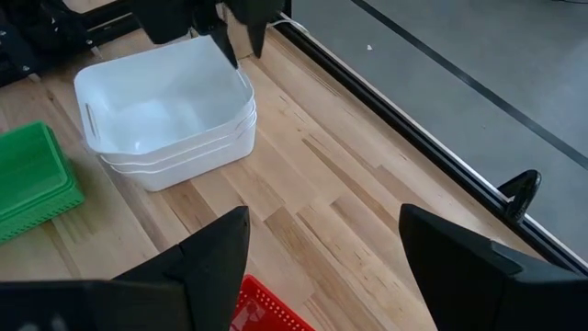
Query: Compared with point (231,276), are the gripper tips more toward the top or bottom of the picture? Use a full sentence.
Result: The gripper tips are closer to the top edge than point (231,276).
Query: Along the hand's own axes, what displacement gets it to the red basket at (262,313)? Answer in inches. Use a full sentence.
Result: The gripper should go 2.2 inches to the left, 8.8 inches down and 6.5 inches forward.
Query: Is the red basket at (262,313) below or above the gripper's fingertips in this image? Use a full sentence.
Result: The red basket at (262,313) appears below the gripper's fingertips in the image.
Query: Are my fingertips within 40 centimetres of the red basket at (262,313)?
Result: yes
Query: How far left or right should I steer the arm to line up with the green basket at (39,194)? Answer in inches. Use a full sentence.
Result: In the left-right direction, the green basket at (39,194) is displaced from the claw by 12.7 inches to the left.
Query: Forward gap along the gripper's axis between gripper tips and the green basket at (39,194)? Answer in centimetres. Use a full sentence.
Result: Along the gripper's pointing direction, the green basket at (39,194) lies ahead of the fingertips by 22.2 centimetres.
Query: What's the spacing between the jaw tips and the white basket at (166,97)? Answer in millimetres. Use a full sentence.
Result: The Euclidean distance from the gripper fingertips to the white basket at (166,97) is 433 millimetres.
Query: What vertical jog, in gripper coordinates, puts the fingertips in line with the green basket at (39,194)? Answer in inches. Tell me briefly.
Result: Shift 3.9 inches down.
